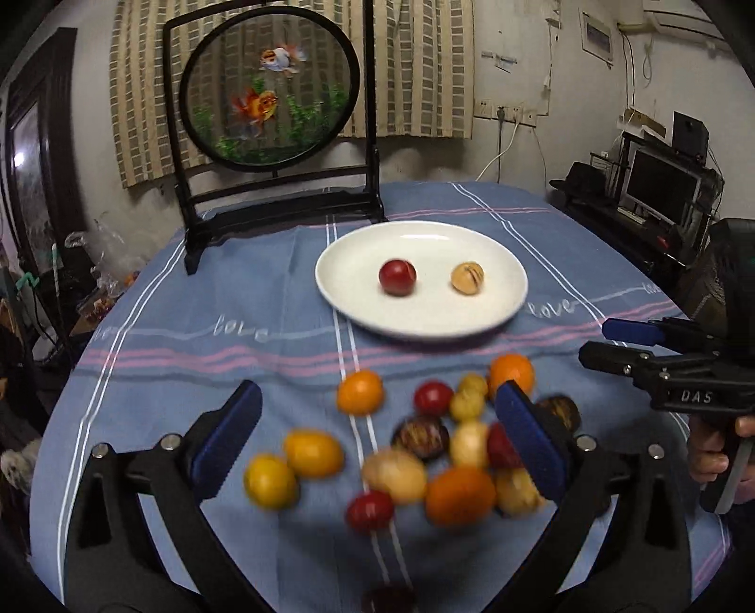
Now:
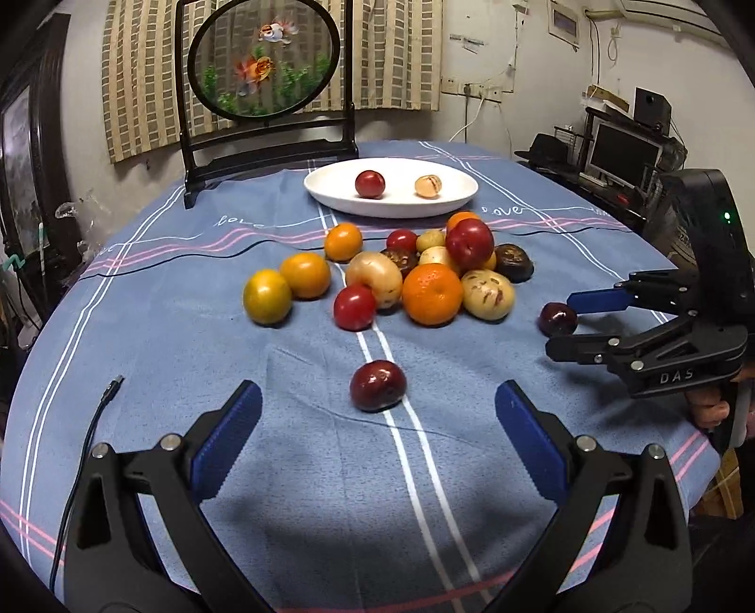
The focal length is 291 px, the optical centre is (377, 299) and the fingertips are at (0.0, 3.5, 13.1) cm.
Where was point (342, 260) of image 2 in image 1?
[359, 412]
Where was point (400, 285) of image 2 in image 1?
[424, 491]
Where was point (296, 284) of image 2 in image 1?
[302, 469]
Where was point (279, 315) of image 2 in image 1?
[285, 503]
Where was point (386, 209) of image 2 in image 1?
[416, 327]
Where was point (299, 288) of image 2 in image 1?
[306, 472]
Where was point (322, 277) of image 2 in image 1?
[334, 467]
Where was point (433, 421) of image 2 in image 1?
out of view
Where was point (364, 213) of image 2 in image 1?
[387, 333]
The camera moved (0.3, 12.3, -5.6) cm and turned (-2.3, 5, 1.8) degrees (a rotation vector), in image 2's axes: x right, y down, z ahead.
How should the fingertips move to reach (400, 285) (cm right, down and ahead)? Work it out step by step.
Match in image 1: (424, 491)
Lens distortion: too large to triangulate
Depth by eye ≈ 21.1 cm
Right of the camera = (x − centre x) × depth / focal length = (400 − 377) × 21.1 / 291 = 1.7 cm
Down from the camera = (y − centre y) × depth / focal length = (285 − 299) × 21.1 / 291 = -1.0 cm
Offset = (right, down, depth) − fingertips = (1.7, -1.0, 21.1) − (0.0, 3.5, 13.1) = (1.7, -4.5, 8.0) cm
Is that point where the fingertips would close? no
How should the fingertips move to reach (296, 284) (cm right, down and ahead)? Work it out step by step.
Match in image 1: (302, 469)
Lens distortion: too large to triangulate
Depth by eye ≈ 22.0 cm
Right of the camera ≈ -6.3 cm
Down from the camera ≈ -1.2 cm
Offset = (right, down, depth) − fingertips = (-6.3, -1.2, 22.0) − (0.0, 3.5, 13.1) = (-6.3, -4.7, 8.9) cm
Is that point where the fingertips would close? no
